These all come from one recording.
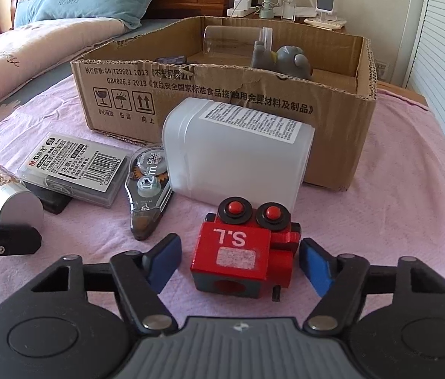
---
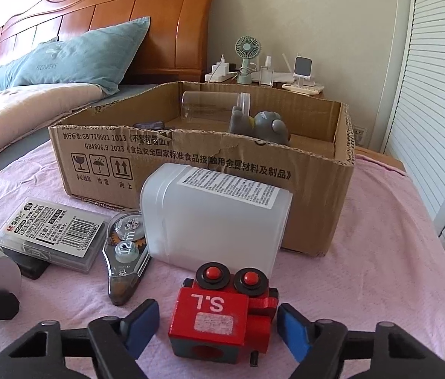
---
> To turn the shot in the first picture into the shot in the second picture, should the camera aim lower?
no
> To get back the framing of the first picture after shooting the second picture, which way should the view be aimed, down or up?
down
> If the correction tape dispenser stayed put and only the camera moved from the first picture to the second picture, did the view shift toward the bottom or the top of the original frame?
the top
